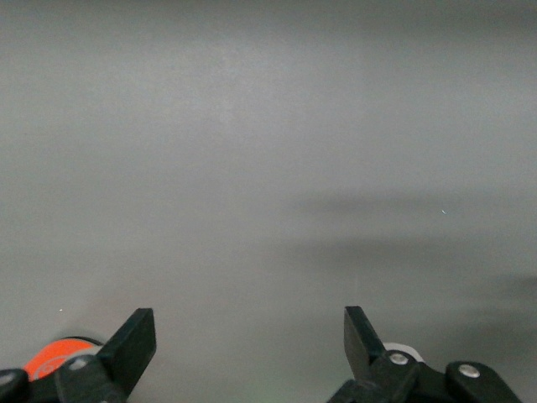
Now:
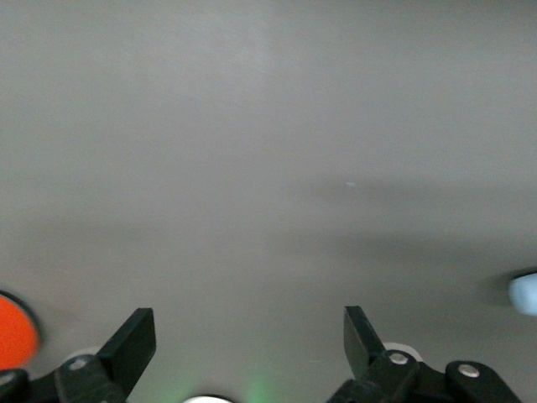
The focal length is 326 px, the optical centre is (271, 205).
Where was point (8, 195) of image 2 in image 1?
[100, 241]
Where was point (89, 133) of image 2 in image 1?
[185, 177]
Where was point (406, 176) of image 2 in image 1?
[495, 201]
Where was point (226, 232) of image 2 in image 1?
[319, 265]
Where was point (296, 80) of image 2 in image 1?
[389, 118]
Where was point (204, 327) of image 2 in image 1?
[294, 361]
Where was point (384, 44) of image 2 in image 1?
[472, 81]
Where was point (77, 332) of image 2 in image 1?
[162, 375]
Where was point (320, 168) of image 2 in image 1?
[412, 198]
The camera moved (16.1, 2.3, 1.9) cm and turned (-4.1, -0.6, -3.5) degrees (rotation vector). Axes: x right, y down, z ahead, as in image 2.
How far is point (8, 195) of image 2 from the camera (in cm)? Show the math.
Same point in image 1: (100, 241)
Lens distortion: small
With the camera's turn undone = (100, 241) rotated by (4.1, 0.6, 3.5) degrees = (104, 207)
Disparity in x = 104 - 8 = 96 px
Pixels from centre = 104 - 271 = -167 px
Depth = (focal length * move right - pixels from centre * move ahead) / disparity = (326 * 16.1 - (-167) * 1.9) / 96 = (5248.6 - (-317.3)) / 96 = 5565.9 / 96 = 58.0 cm
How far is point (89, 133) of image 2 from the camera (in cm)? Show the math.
Same point in image 1: (185, 177)
Lens distortion: small
With the camera's turn undone = (185, 177) rotated by (4.1, 0.6, 3.5) degrees = (190, 148)
Disparity in x = 190 - 89 = 101 px
Pixels from centre = 190 - 271 = -81 px
Depth = (focal length * move right - pixels from centre * move ahead) / disparity = (326 * 16.1 - (-81) * 1.9) / 101 = (5248.6 - (-153.9)) / 101 = 5402.5 / 101 = 53.5 cm
